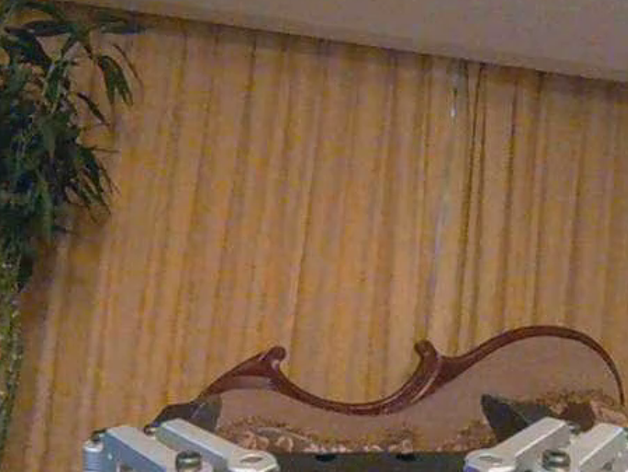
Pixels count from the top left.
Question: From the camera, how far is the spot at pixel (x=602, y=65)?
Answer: 2565 mm

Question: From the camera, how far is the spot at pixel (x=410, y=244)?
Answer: 2633 mm

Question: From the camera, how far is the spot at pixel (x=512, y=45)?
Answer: 2488 mm

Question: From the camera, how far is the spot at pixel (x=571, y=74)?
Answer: 2746 mm

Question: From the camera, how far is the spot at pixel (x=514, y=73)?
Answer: 2815 mm

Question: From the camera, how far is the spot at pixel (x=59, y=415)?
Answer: 2446 mm

